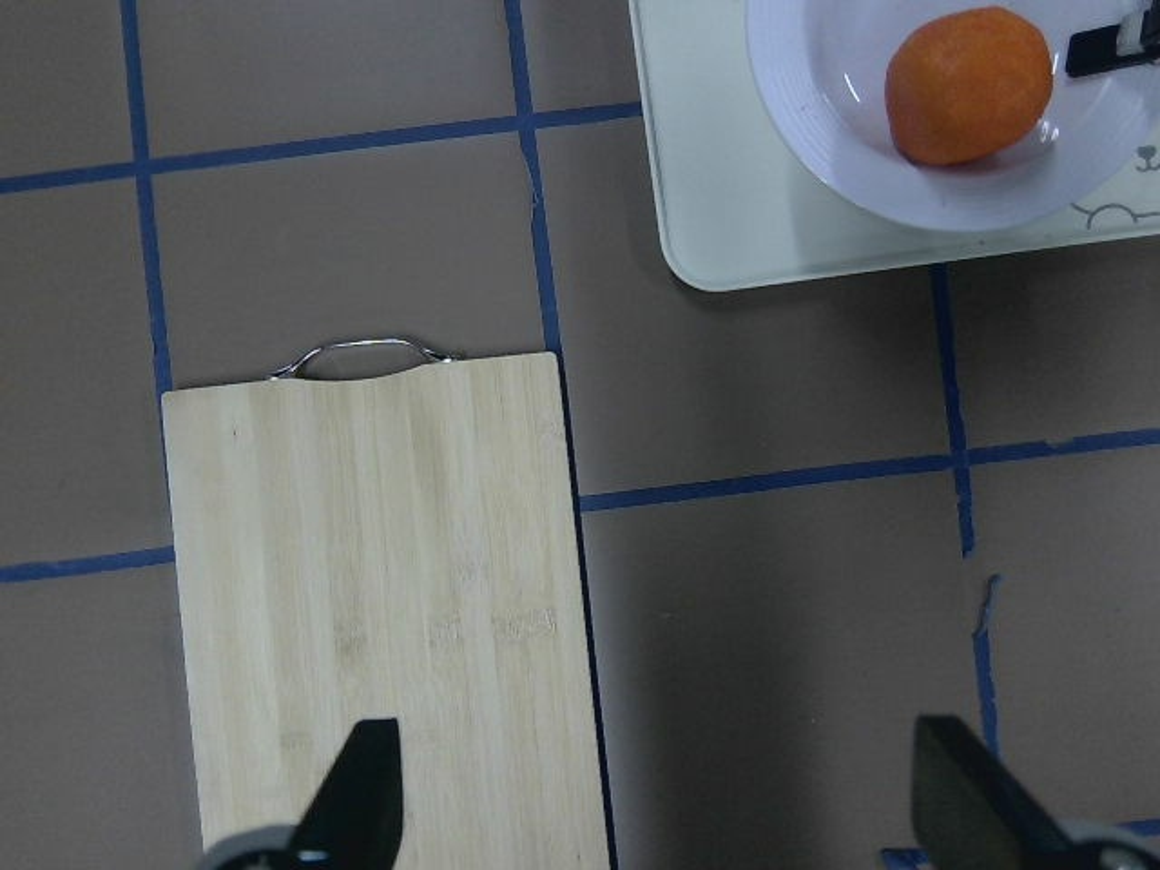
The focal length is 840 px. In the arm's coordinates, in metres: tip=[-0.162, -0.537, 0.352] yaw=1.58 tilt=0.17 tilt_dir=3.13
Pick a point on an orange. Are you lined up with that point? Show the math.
Orange: at (968, 77)
Going straight down, the gripper lands at: (609, 566)
Offset right in the picture: about 0.172 m
Offset up in the picture: about 0.239 m
Picture right, in the arm's axes = (cos(yaw), sin(yaw)) = (cos(1.58), sin(1.58)) = (-0.009, 1.000)
Picture up, in the arm's axes = (-sin(yaw), cos(yaw)) = (-1.000, -0.009)
Move = offset right * picture right + offset up * picture up = 0.172 * (-0.009, 1.000) + 0.239 * (-1.000, -0.009) = (-0.241, 0.170) m
Target = tip + move = (-0.162, -0.537) + (-0.241, 0.170) = (-0.403, -0.367) m
Distance to move = sqrt((-0.241)^2 + 0.170^2) = 0.295 m
Lined up (within 0.02 m)? 0.295 >= 0.02, so no
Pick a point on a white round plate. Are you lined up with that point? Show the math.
White round plate: at (820, 53)
Going straight down, the gripper lands at: (609, 566)
Offset right in the picture: about 0.121 m
Offset up in the picture: about 0.285 m
Picture right, in the arm's axes = (cos(yaw), sin(yaw)) = (cos(1.58), sin(1.58)) = (-0.009, 1.000)
Picture up, in the arm's axes = (-sin(yaw), cos(yaw)) = (-1.000, -0.009)
Move = offset right * picture right + offset up * picture up = 0.121 * (-0.009, 1.000) + 0.285 * (-1.000, -0.009) = (-0.286, 0.118) m
Target = tip + move = (-0.162, -0.537) + (-0.286, 0.118) = (-0.448, -0.419) m
Distance to move = sqrt((-0.286)^2 + 0.118^2) = 0.309 m
Lined up (within 0.02 m)? 0.309 >= 0.02, so no
